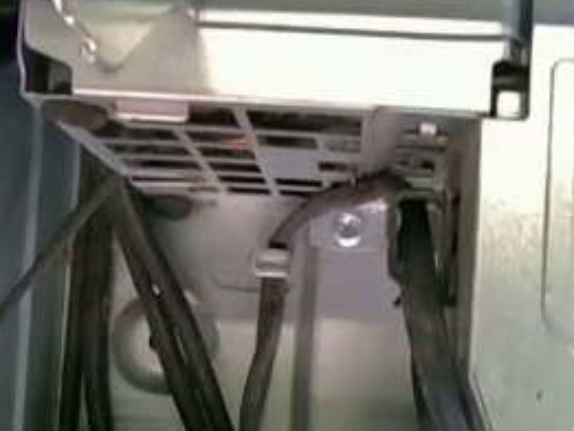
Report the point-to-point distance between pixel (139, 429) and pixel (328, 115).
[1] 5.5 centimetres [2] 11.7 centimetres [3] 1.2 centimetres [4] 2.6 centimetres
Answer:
2
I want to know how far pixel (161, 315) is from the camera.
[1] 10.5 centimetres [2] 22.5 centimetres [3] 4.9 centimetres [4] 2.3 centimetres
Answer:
2
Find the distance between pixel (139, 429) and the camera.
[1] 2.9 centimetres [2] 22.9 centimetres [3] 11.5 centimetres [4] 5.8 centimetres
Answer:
2
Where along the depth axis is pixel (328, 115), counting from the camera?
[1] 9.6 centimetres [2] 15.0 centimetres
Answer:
2
